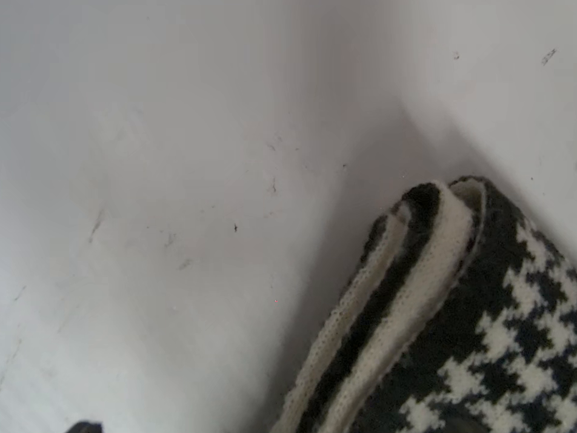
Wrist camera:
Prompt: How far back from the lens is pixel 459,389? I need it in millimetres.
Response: 147 mm

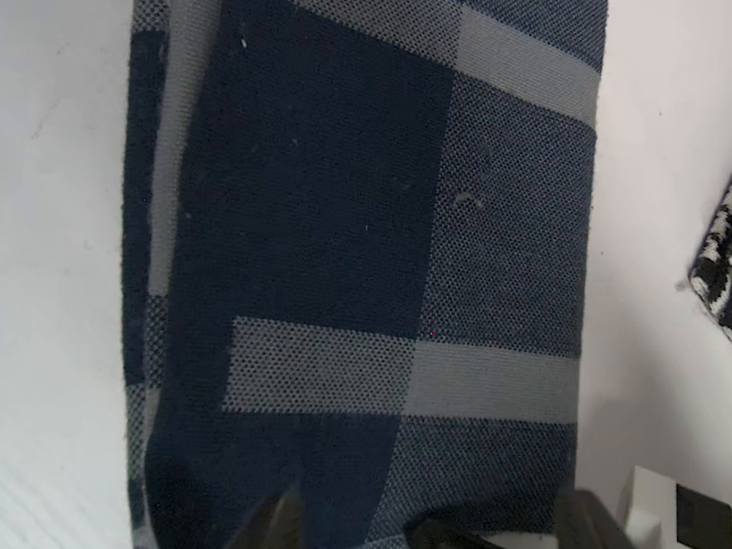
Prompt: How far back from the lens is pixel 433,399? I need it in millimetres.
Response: 240 mm

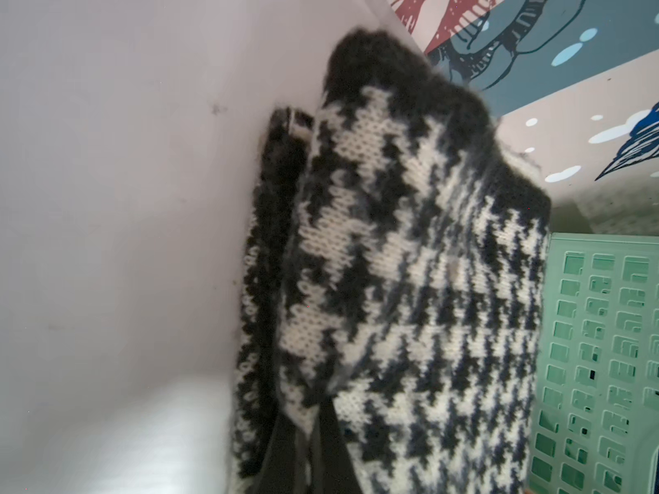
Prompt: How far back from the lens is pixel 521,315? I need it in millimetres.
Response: 153 mm

